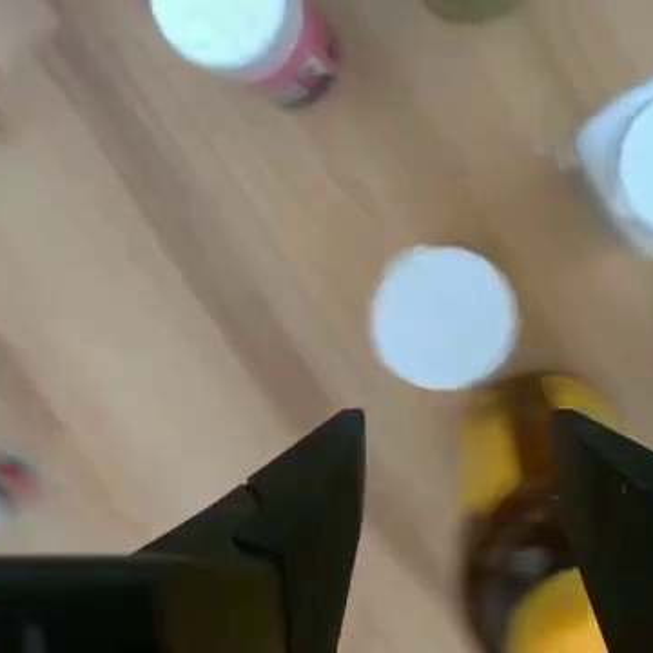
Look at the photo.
Query: One of the white caps — how wide is it in reality?
Result: 4.5 cm
Query: what is distance of the amber bottle to the camera
Result: 15.3 cm
Query: Depth estimate for the white caps, please.
Result: 18.1 cm
